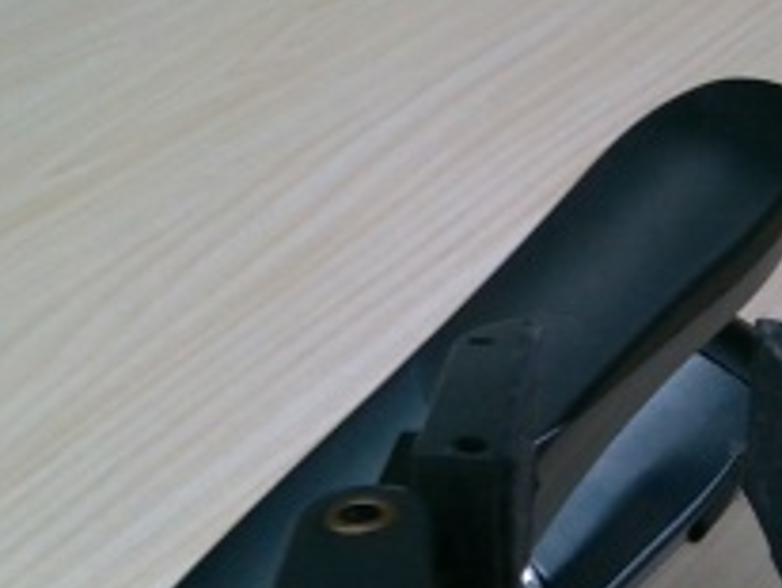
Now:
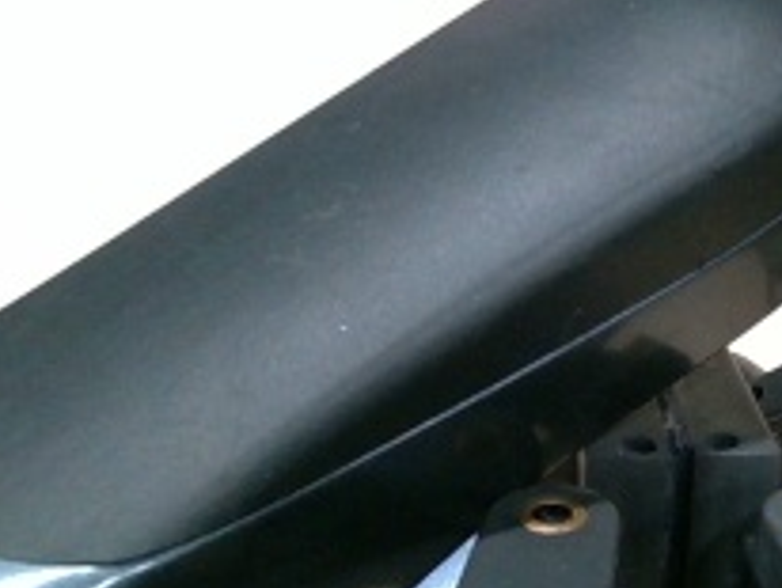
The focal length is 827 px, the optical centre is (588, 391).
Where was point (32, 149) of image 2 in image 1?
[117, 185]
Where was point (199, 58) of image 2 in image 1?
[226, 90]
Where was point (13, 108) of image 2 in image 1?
[84, 149]
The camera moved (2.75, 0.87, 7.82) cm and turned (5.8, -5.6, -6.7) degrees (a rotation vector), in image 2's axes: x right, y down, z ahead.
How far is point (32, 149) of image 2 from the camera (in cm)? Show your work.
Same point in image 1: (117, 185)
Lens distortion: small
Corrected for the turn = (117, 185) rotated by (-5.8, 5.6, 6.7) degrees = (248, 234)
Shift in x = 248 - 32 = 216 px
Pixels from centre = 248 - 588 = -340 px
Depth = (focal length · move right - pixels from centre · move ahead) / shift = (827 · 2.75 - (-340) · 7.82) / 216 = (2274.25 - (-2658.8)) / 216 = 4933.05 / 216 = 22.8 cm
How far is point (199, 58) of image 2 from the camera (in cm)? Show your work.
Same point in image 1: (226, 90)
Lens distortion: small
Corrected for the turn = (226, 90) rotated by (-5.8, 5.6, 6.7) degrees = (358, 158)
Shift in x = 358 - 199 = 159 px
Pixels from centre = 358 - 588 = -230 px
Depth = (focal length · move right - pixels from centre · move ahead) / shift = (827 · 2.75 - (-230) · 7.82) / 159 = (2274.25 - (-1798.6)) / 159 = 4072.85 / 159 = 25.6 cm
